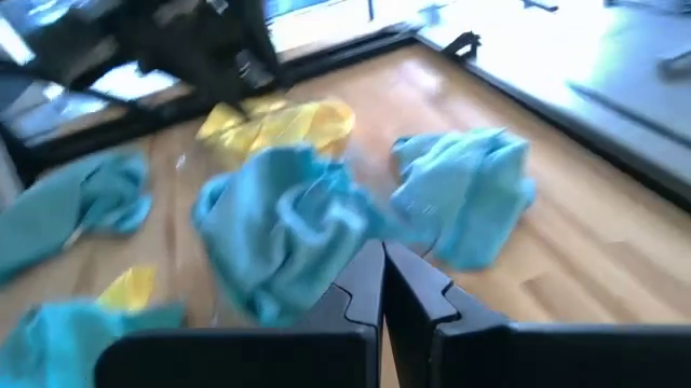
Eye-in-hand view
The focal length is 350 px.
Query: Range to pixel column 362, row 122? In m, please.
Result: 0.542
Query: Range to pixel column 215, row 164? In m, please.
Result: 0.527
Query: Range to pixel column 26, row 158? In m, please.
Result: 0.573
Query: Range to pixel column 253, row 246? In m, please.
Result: 0.281
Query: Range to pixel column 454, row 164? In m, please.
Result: 0.361
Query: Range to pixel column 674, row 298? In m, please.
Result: 0.289
